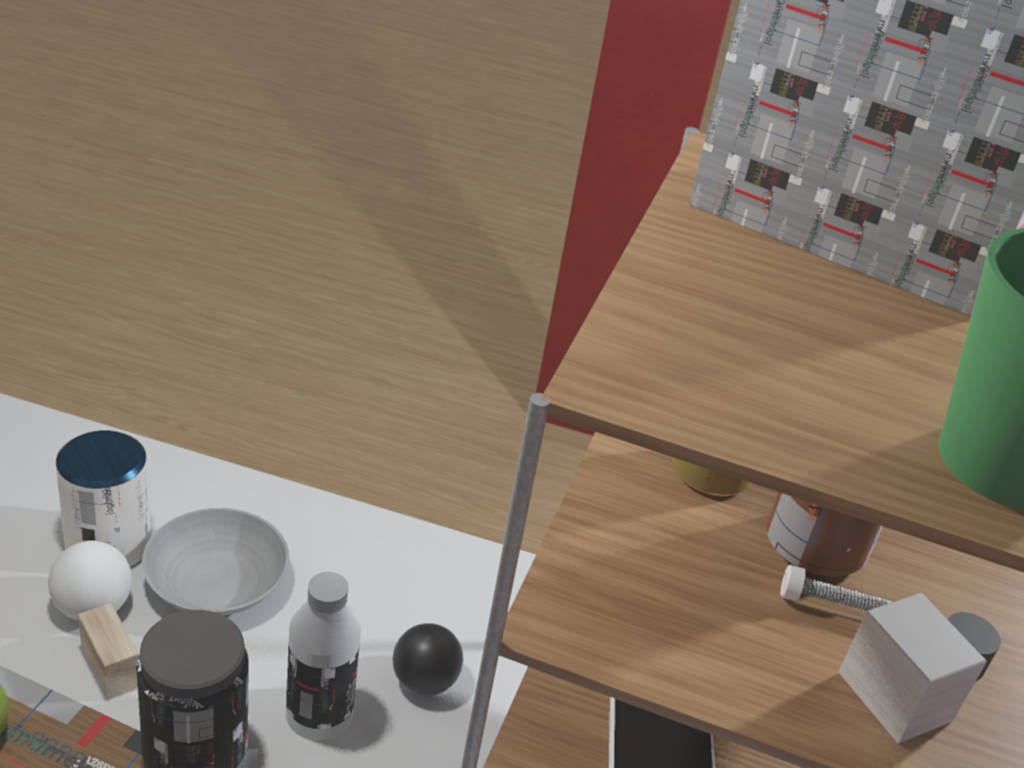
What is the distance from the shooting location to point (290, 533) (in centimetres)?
117.0

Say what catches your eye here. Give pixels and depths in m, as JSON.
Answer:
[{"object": "can", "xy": [105, 492], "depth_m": 1.038}, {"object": "block", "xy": [108, 650], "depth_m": 0.984}]

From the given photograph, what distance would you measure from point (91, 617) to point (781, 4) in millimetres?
714

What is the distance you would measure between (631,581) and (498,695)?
0.386 meters

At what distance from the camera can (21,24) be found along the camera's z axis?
11.271ft

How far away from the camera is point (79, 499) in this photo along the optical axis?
1.042 meters

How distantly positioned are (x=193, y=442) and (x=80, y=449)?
1.145m

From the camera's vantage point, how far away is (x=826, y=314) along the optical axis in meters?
0.650

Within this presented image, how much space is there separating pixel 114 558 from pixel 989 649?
0.692m

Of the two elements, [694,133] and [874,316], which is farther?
[694,133]

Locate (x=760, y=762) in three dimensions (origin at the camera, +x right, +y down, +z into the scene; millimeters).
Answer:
(164, 250, 824)

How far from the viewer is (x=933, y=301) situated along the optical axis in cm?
67.4

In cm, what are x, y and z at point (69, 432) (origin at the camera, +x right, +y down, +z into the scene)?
(-43.9, 4.8, 123.8)

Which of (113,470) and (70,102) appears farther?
(70,102)

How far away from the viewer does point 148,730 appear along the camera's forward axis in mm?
912

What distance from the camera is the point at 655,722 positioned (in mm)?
828

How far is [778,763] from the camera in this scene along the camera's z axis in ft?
2.709

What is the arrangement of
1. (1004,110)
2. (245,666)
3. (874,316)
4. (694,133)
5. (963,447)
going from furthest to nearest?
1. (245,666)
2. (694,133)
3. (874,316)
4. (1004,110)
5. (963,447)
